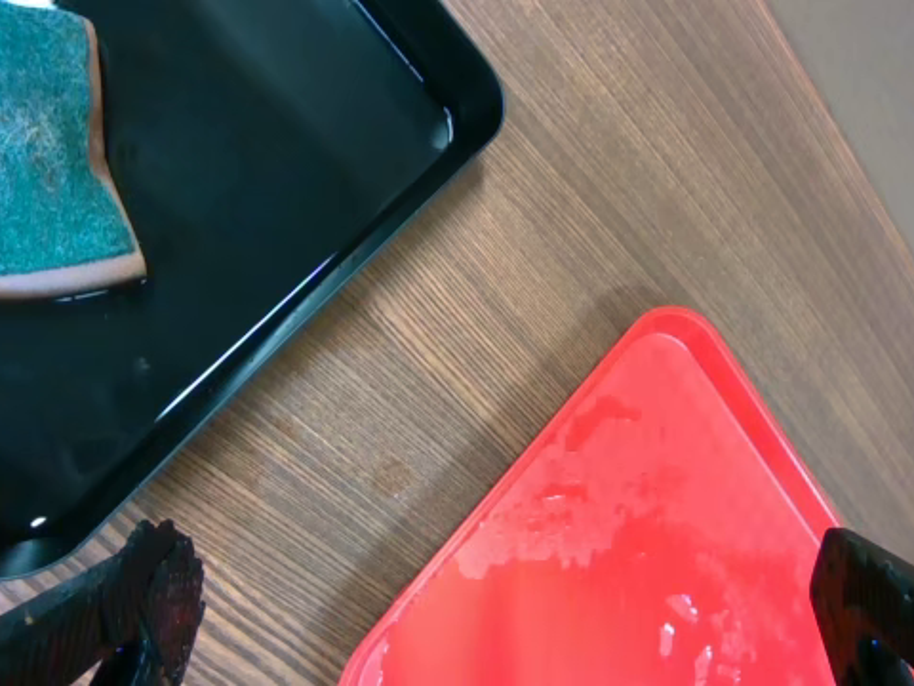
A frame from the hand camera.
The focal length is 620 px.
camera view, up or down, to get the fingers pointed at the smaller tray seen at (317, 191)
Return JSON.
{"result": "up"}
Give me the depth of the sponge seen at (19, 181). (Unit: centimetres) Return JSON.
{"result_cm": 19.8}
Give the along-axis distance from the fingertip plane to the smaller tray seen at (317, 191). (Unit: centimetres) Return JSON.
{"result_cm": 20.7}
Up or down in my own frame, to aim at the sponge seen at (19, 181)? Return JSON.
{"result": "up"}
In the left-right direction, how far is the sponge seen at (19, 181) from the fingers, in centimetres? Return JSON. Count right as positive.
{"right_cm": -15.7}
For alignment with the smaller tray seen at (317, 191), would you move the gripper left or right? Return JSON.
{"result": "left"}
